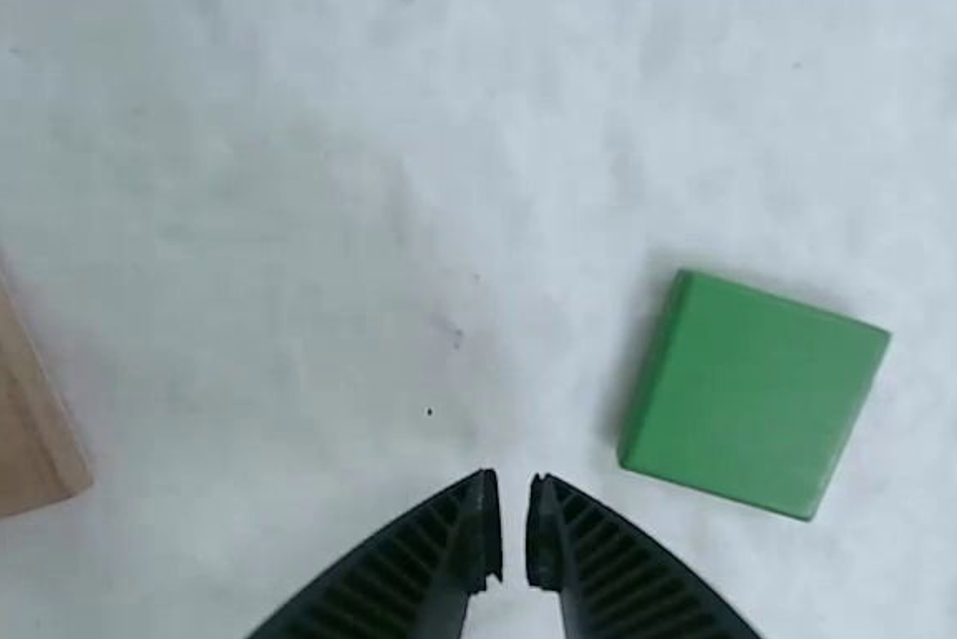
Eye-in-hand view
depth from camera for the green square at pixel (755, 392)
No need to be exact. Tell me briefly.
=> It's 13 centimeters away.
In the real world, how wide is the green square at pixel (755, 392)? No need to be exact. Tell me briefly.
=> Roughly 4 centimeters.
